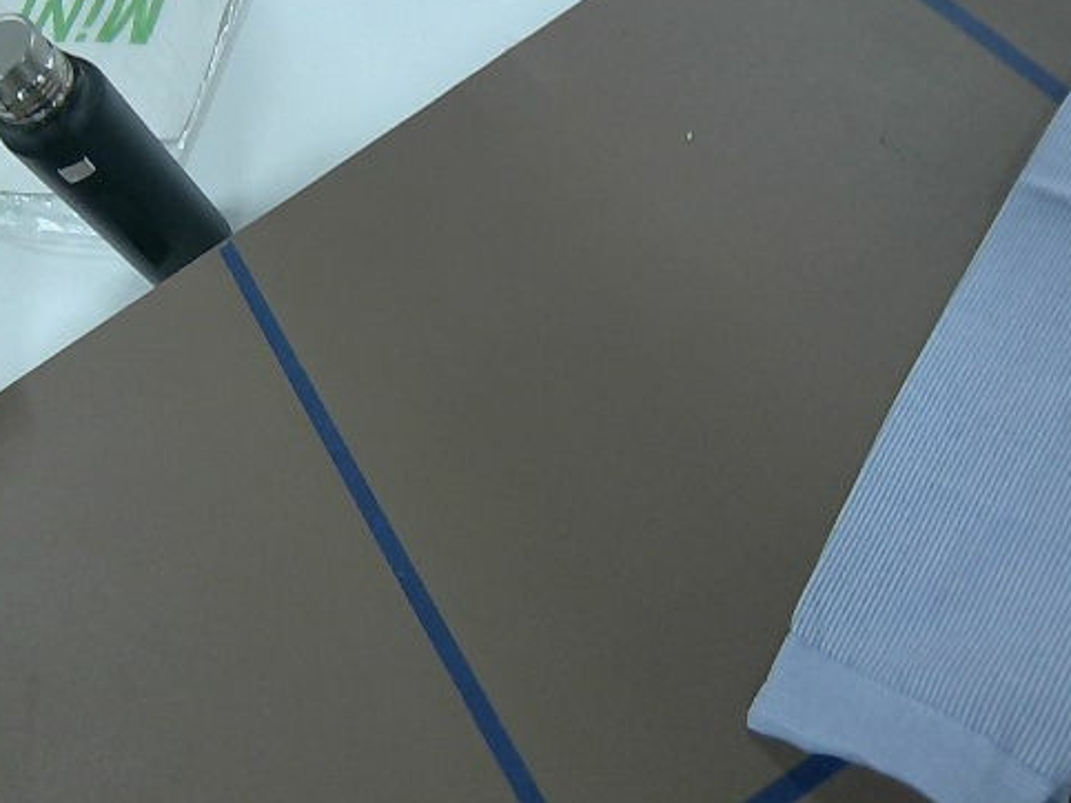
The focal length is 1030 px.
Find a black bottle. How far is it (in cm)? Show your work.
Pixel: (63, 118)
Opposite edges: (49, 185), (127, 107)
Size in pixels = sqrt((127 - 49)^2 + (185 - 107)^2) = 110 px
Real size: about 6.5 cm
Distance = focal length * real size / size in pixels = 1030 * 6.5 / 110 = 60.9 cm
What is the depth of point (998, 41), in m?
0.54
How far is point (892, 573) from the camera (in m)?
0.44
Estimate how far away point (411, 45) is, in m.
0.80
